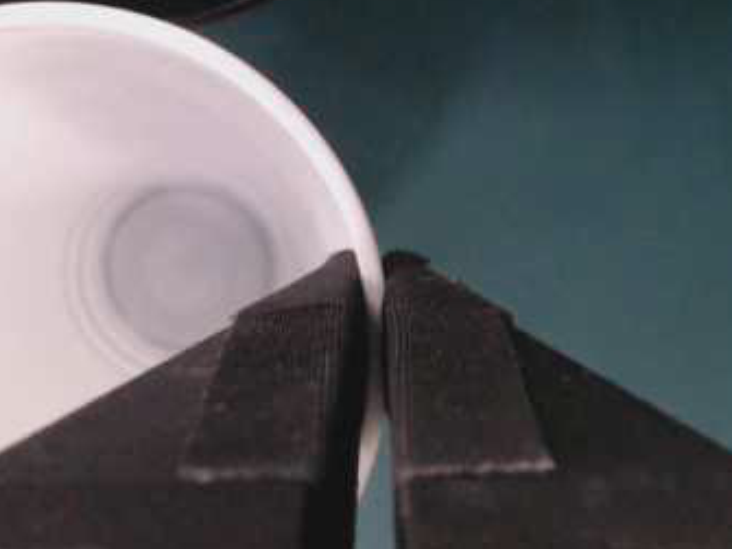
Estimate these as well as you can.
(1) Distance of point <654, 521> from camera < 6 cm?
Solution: No
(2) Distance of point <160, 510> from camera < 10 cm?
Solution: Yes
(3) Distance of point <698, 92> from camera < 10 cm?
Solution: No
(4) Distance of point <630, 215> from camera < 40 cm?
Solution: Yes
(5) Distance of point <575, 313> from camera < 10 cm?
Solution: No
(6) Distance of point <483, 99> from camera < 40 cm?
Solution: Yes
